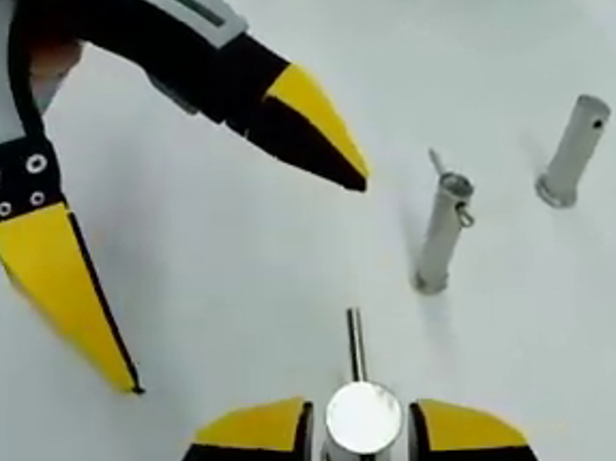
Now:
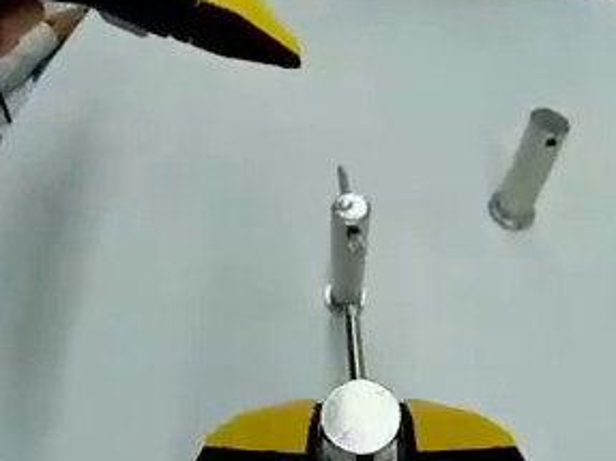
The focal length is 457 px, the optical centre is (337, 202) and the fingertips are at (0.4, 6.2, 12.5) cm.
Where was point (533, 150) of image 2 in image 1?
[580, 131]
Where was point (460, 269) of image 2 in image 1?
[522, 245]
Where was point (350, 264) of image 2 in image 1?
[448, 240]
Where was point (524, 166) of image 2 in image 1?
[571, 147]
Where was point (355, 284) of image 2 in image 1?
[446, 261]
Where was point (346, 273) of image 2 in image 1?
[444, 249]
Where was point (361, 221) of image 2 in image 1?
[466, 197]
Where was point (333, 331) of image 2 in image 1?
[426, 311]
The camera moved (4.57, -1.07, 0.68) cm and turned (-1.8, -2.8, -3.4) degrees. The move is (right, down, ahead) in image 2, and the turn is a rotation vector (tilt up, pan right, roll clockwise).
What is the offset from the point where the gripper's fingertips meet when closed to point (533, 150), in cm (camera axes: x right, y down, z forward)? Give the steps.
Same point in image 1: (580, 131)
Lens distortion: too large to triangulate
Depth ≈ 19.3 cm
Right of the camera ≈ 8.9 cm
Down from the camera ≈ -2.4 cm
Offset = (right, down, depth) − fingertips = (8.9, -2.4, 19.3) − (0.4, 6.2, 12.5) = (8.5, -8.6, 6.8) cm
Between the fingers? no
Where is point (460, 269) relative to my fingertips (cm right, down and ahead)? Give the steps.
Same point in image 1: (522, 245)
Lens distortion: too large to triangulate
Depth ≈ 21.0 cm
Right of the camera ≈ 5.8 cm
Down from the camera ≈ 3.2 cm
Offset = (right, down, depth) − fingertips = (5.8, 3.2, 21.0) − (0.4, 6.2, 12.5) = (5.4, -3.0, 8.5) cm
Between the fingers? no
